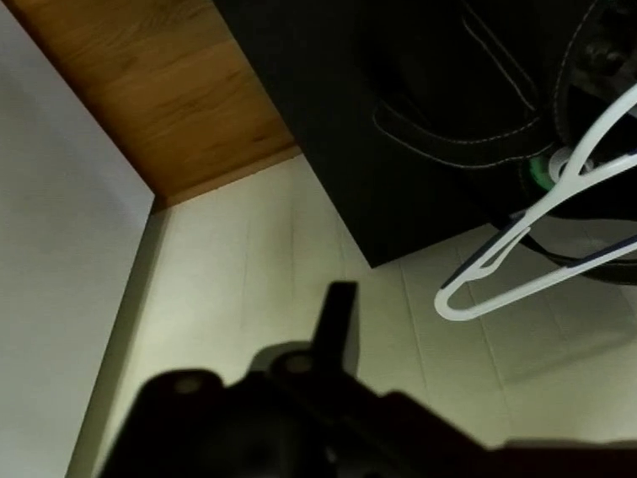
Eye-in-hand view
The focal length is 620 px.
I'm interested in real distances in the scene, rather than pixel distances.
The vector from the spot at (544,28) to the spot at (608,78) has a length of 26.1cm.
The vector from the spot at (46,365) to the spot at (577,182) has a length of 69.6cm.
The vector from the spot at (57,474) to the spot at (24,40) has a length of 64.6cm.
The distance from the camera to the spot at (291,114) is 69.8cm.
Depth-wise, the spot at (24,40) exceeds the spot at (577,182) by 63.5cm.
